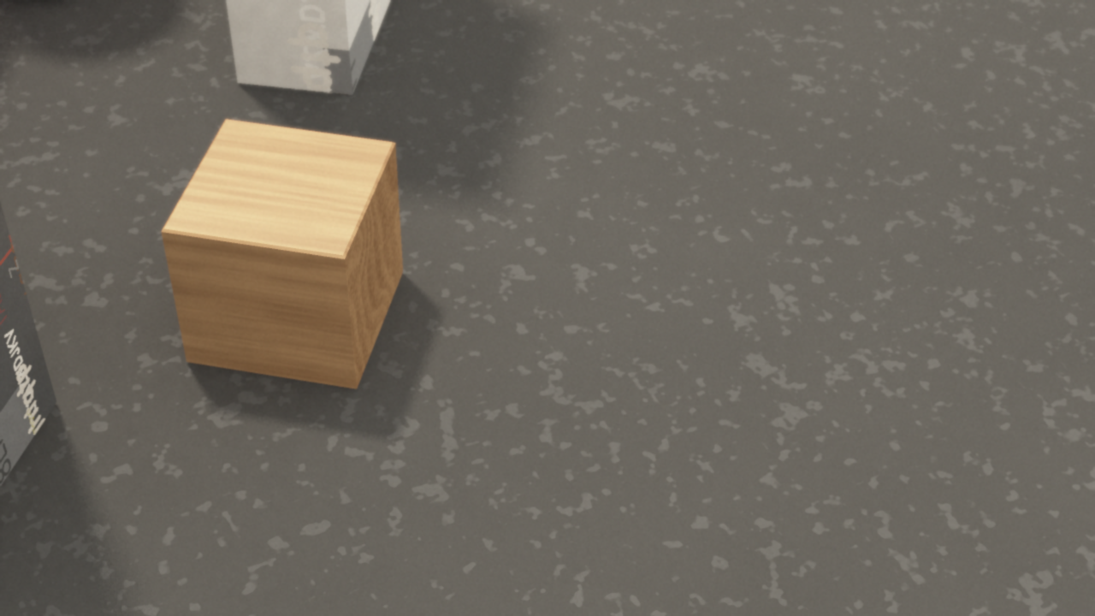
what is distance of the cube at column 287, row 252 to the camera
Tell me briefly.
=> Roughly 378 millimeters.
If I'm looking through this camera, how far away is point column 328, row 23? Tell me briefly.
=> 480 millimeters.
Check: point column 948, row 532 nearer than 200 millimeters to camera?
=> nope
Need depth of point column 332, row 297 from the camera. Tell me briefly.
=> It's about 386 millimeters away.
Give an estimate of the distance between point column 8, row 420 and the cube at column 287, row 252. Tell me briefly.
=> Best guess: 77 millimeters.
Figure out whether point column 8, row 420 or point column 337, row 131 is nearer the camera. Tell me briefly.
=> I'd say point column 8, row 420.
